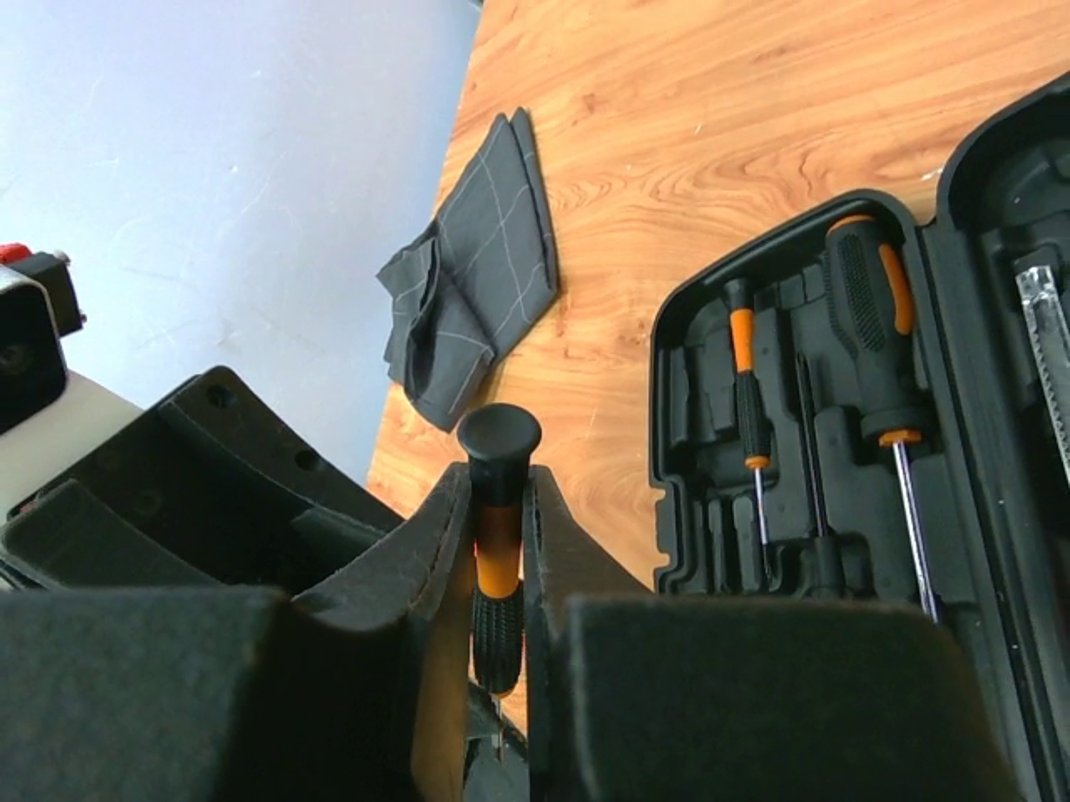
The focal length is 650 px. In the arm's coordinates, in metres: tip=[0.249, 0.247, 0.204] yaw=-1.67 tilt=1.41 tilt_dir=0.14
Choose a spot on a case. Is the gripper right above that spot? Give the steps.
Case: pixel (990, 480)
Where the gripper would land: (882, 558)
Gap right in the picture ≈ 0.043 m
Gap up in the picture ≈ 0.017 m
Picture right, in the arm's axes = (cos(yaw), sin(yaw)) = (cos(-1.67), sin(-1.67)) = (-0.099, -0.995)
Picture up, in the arm's axes = (-sin(yaw), cos(yaw)) = (0.995, -0.099)
Move = gap right × picture right + gap up × picture up = 0.043 × (-0.099, -0.995) + 0.017 × (0.995, -0.099) = (0.013, -0.044) m
Goal = tip + move = (0.249, 0.247) + (0.013, -0.044) = (0.262, 0.203) m
Distance to move = √(0.013² + (-0.044)²) = 0.046 m
Lined up (within 0.02 m)? 0.046 ≥ 0.02, so no
